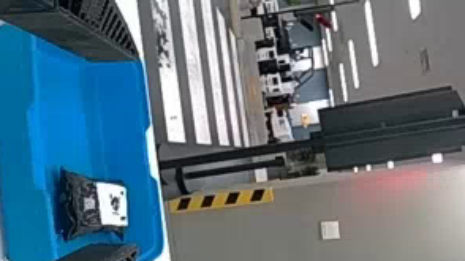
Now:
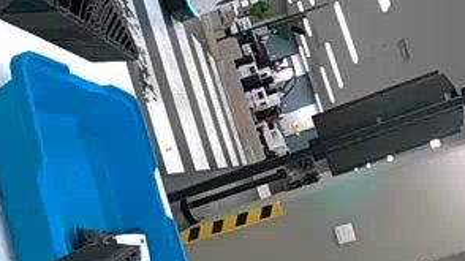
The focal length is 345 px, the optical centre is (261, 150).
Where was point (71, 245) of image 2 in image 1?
[52, 182]
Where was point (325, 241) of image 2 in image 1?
[309, 234]
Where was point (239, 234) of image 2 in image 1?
[227, 212]
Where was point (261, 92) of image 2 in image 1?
[276, 78]
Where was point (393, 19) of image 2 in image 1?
[420, 28]
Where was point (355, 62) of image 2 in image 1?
[374, 64]
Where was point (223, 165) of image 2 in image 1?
[225, 143]
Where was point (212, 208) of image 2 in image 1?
[206, 182]
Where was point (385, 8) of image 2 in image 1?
[414, 15]
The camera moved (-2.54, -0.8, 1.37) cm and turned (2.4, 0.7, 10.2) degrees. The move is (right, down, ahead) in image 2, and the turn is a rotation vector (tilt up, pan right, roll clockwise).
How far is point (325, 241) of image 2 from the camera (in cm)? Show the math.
Same point in image 1: (309, 234)
Lens distortion: small
Corrected for the turn = (309, 234) rotated by (-2.4, -0.7, -10.2) degrees = (321, 240)
Disparity in x = 321 − 325 = -4 px, too small to triangulate
Depth by eye ≈ 243.3 cm
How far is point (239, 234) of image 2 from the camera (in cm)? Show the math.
Same point in image 1: (227, 212)
Lens distortion: small
Corrected for the turn = (227, 212) rotated by (-2.4, -0.7, -10.2) degrees = (235, 233)
Disparity in x = 235 − 239 = -4 px, too small to triangulate
Depth by eye ≈ 250.4 cm
